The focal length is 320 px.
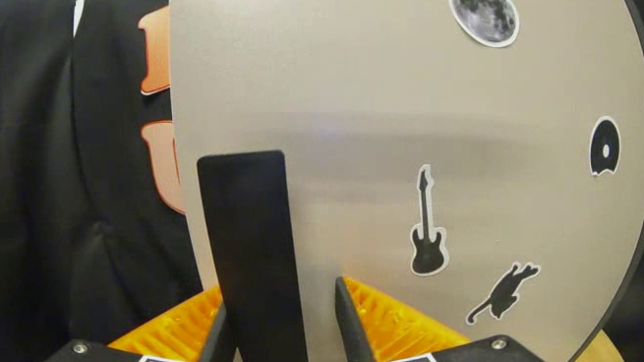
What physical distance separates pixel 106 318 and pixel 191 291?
0.369 meters

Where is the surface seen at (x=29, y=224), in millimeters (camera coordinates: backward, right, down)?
(-639, -830, 180)

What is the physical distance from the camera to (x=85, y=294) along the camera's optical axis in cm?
75.6

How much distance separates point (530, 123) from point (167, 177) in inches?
29.46

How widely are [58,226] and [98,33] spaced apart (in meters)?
0.704

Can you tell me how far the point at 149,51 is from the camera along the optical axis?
2.248 ft

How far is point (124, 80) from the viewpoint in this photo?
714 mm

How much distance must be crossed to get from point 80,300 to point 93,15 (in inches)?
42.44

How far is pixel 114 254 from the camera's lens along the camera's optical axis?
78.8 cm

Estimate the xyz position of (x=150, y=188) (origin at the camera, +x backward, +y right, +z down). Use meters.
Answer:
(-0.738, -0.431, 0.030)

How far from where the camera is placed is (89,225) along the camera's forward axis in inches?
30.81

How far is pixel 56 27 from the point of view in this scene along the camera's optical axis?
68.7cm

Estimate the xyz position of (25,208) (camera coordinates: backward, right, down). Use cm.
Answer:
(-62.7, -83.6, 12.3)

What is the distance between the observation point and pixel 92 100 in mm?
744

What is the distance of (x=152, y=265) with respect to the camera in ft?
2.538

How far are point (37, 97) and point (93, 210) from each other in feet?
1.461

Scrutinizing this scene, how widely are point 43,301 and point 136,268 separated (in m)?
0.372

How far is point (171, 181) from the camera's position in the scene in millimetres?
715
